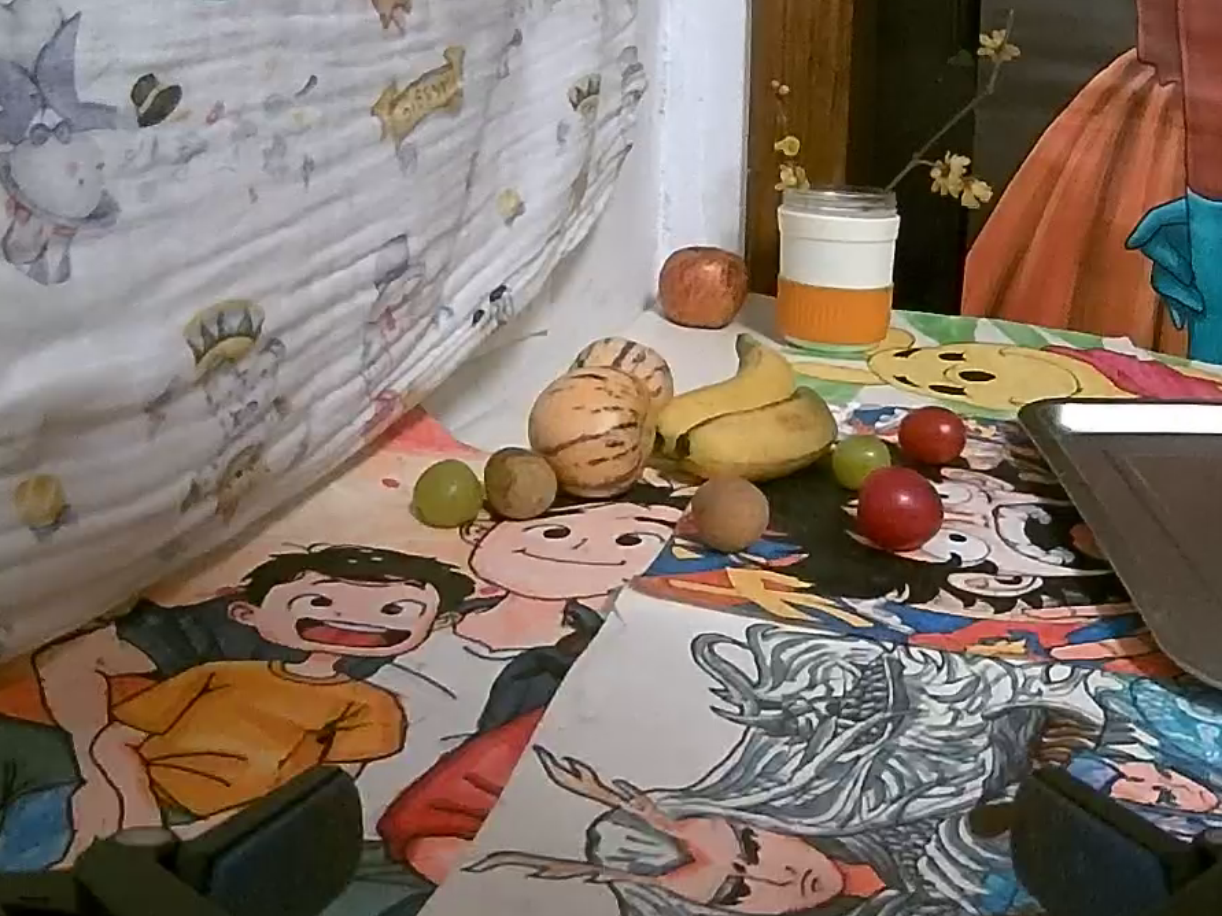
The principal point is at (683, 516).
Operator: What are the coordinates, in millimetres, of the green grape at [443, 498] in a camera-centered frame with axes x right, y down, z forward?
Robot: (-91, -11, 374)
